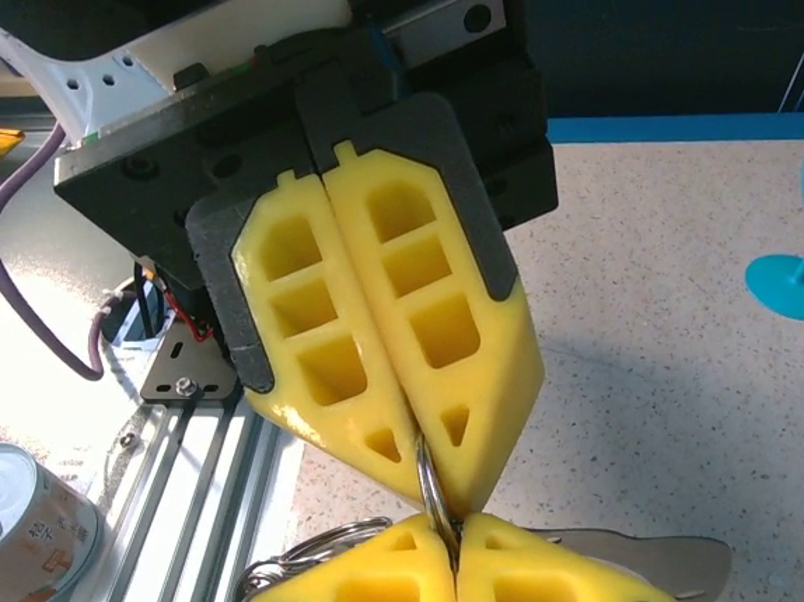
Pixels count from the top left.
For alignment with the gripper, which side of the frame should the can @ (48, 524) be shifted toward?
Right
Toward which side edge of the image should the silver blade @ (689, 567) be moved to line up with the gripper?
Left
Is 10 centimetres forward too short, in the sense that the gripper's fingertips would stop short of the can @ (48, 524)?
Yes
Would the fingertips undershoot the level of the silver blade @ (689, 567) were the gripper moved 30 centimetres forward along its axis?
No
